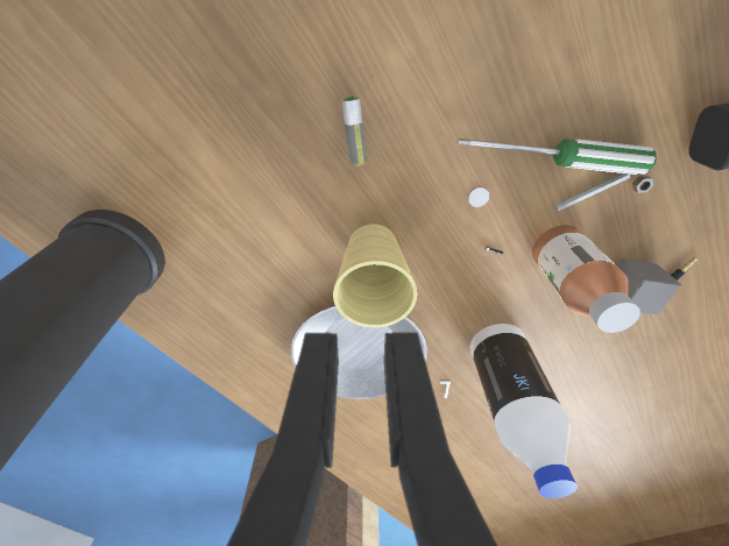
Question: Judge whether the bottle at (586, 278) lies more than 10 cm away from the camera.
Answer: Yes

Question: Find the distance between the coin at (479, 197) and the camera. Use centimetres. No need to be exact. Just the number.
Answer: 34

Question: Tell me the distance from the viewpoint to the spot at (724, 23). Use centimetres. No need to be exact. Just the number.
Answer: 27

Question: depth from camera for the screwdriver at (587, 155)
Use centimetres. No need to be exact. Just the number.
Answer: 30

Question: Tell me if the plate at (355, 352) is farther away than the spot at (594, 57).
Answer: Yes

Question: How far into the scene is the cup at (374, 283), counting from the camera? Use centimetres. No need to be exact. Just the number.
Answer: 36

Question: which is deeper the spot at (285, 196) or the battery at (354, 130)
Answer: spot at (285, 196)

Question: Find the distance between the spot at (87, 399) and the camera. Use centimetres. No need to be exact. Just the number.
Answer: 174

